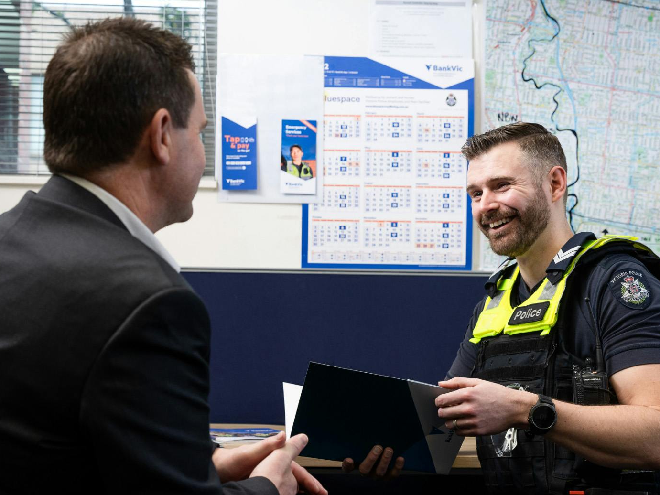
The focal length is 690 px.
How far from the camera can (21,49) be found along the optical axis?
2479mm

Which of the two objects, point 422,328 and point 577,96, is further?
point 577,96

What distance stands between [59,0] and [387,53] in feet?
4.03

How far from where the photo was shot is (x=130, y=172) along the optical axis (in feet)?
2.85

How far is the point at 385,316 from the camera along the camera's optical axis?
216 cm

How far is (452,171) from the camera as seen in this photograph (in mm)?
2503

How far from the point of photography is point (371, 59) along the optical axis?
2.51m

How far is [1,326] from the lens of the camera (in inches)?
27.6

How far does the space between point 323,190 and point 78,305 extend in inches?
71.6

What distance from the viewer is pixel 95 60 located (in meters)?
0.84

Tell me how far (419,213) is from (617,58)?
36.9 inches

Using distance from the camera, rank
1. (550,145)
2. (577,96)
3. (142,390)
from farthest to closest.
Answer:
(577,96) > (550,145) > (142,390)

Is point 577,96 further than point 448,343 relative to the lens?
Yes

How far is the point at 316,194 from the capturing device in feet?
8.07

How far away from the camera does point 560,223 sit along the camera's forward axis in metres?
1.66

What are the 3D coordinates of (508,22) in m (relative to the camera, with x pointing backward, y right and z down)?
(-2.55, 0.65, -0.83)

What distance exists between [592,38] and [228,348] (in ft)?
5.70

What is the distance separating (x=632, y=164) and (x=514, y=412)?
1.60 m

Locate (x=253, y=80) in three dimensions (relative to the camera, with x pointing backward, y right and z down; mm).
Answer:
(-2461, -277, -599)

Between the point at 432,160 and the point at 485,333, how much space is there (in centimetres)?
102

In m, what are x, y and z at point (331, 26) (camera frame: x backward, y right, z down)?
(-2.51, 0.01, -0.80)

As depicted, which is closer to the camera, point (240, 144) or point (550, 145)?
point (550, 145)

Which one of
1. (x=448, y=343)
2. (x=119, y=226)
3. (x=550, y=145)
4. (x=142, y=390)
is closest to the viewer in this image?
(x=142, y=390)
